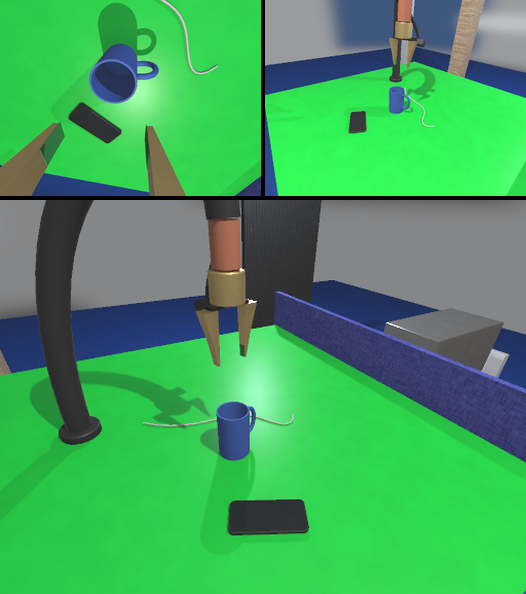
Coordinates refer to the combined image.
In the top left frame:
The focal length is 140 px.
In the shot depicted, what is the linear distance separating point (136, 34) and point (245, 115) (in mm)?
339

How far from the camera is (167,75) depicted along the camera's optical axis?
313 mm

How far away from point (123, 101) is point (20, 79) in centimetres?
27.8

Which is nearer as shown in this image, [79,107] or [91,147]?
[79,107]

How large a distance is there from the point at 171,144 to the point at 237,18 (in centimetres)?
33.5

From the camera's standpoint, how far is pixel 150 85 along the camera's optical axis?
0.328 meters

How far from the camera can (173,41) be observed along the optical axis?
276mm

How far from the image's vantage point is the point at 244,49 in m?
0.279

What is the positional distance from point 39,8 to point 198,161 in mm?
575

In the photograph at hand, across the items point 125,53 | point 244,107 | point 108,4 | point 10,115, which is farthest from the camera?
point 10,115

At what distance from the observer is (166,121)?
380 mm

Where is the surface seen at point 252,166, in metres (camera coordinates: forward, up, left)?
(0.462, -0.223, -0.401)

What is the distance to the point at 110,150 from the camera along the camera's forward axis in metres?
0.449

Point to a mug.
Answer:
(117,76)

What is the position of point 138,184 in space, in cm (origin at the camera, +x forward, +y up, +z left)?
(54.5, -33.3, -3.2)

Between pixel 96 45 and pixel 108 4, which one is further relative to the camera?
pixel 96 45

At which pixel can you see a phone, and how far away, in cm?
(94, 124), 38.4 cm

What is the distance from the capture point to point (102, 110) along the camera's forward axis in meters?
0.369

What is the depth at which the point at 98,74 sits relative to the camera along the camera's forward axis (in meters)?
0.247
